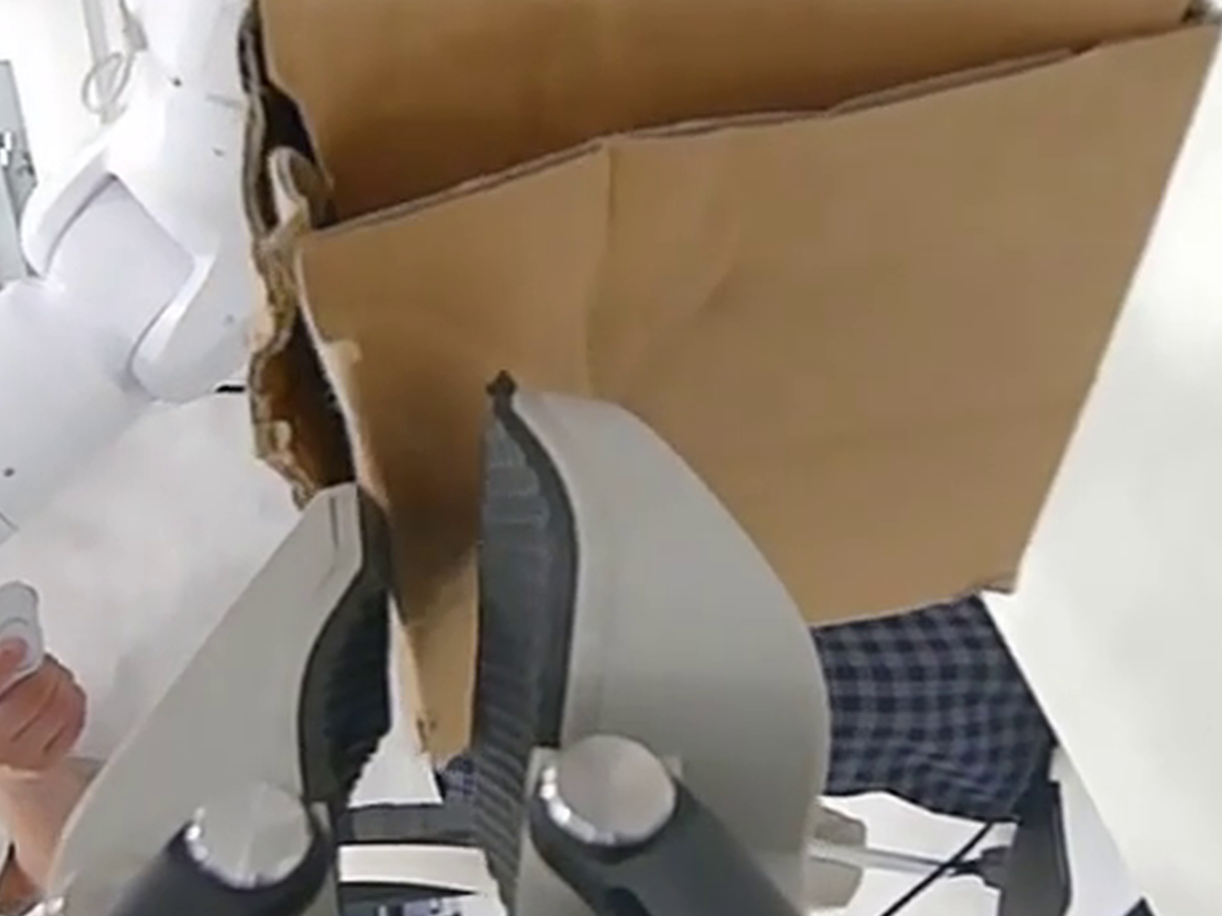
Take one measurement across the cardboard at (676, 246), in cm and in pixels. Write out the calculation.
True size ≈ 8.9 cm
Endpoints: (273, 284), (1158, 202)
Apparent size = √((1158 − 273)² + (284 − 202)²) = 889 px
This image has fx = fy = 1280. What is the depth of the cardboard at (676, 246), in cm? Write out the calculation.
Depth = focal length × true size ÷ apparent size = 1280 × 8.9 ÷ 889 = 12.8 cm
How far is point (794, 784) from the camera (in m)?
0.093
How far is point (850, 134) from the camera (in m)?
0.118
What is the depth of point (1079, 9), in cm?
11.6
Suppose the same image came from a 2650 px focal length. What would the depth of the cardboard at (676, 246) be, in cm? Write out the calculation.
Depth = focal length × true size ÷ apparent size = 2650 × 8.9 ÷ 889 = 26.5 cm
